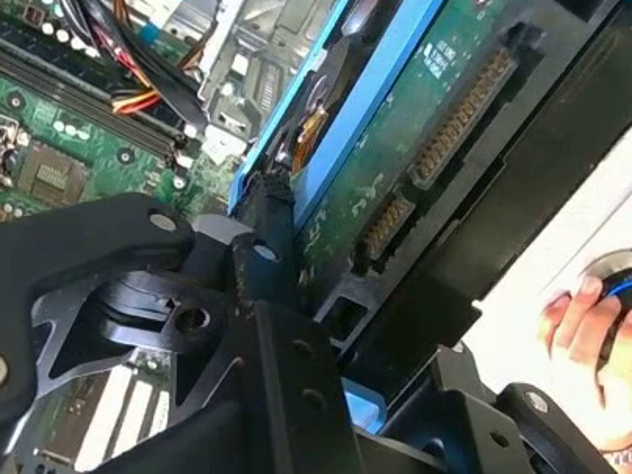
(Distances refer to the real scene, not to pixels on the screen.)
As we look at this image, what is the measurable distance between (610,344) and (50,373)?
43.0cm

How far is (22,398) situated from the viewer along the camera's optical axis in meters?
0.064

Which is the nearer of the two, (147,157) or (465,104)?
(465,104)

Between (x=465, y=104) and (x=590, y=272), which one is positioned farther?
(x=590, y=272)

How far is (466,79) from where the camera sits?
106 millimetres

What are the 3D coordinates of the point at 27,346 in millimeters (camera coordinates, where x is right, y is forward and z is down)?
(-34, 70, 13)

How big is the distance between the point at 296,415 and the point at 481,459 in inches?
1.11

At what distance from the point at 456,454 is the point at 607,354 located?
0.399 meters

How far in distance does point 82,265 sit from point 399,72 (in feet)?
0.254

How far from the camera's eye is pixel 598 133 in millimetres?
101

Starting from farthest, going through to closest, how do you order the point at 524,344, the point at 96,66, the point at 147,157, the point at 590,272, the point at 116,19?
the point at 524,344 > the point at 590,272 > the point at 147,157 > the point at 96,66 > the point at 116,19

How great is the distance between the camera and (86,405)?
43.4 centimetres

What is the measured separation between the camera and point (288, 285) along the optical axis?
0.121 meters

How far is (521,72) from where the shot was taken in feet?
0.330

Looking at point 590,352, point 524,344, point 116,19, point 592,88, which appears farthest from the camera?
point 524,344

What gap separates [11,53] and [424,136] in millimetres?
336

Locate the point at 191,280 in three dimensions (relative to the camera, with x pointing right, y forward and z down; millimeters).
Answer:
(-22, 109, 8)

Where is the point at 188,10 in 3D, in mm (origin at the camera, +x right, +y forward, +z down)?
(-77, 378, -136)

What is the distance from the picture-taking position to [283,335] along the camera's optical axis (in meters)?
0.091

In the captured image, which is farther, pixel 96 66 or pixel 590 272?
pixel 590 272

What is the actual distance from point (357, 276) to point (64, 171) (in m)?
0.345

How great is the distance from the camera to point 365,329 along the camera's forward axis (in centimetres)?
12.0

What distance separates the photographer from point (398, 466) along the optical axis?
8.6cm
